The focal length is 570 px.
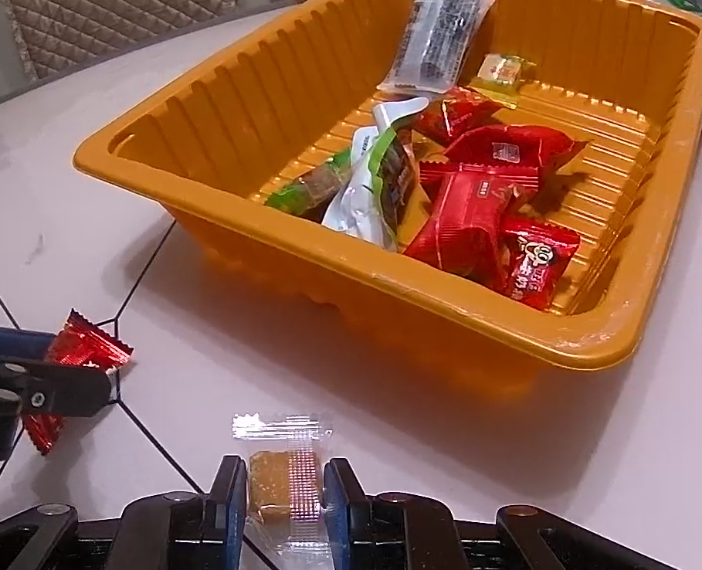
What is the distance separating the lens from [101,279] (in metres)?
0.26

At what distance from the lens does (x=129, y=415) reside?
8.04 inches

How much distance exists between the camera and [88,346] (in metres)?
0.21

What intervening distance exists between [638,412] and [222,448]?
14.8 cm

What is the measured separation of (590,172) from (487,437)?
15.6 centimetres

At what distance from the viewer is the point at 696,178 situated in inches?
10.51

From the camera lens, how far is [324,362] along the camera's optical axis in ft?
0.70

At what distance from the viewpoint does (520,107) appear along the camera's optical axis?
0.32 m

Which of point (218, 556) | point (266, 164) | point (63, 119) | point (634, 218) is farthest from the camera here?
point (63, 119)

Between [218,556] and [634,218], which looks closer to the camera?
[218,556]

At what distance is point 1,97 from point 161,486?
46.4cm

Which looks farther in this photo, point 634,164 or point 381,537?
point 634,164

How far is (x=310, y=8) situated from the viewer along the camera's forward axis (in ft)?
0.96

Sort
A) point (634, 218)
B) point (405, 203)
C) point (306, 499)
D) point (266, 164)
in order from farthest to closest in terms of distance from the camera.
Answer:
point (266, 164), point (405, 203), point (634, 218), point (306, 499)

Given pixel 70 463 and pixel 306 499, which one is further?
pixel 70 463

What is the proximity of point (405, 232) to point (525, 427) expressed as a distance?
10.1 centimetres

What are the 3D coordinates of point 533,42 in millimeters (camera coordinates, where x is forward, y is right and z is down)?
(325, 115, -151)

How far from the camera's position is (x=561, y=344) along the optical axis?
0.12 meters

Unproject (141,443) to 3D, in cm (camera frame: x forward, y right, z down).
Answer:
(19.5, -7.6, 5.7)

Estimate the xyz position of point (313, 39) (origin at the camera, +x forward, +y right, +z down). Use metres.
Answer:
(0.295, -0.017, -0.134)

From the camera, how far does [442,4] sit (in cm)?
32.2

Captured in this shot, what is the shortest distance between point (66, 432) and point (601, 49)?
13.53 inches

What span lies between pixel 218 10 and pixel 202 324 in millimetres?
930
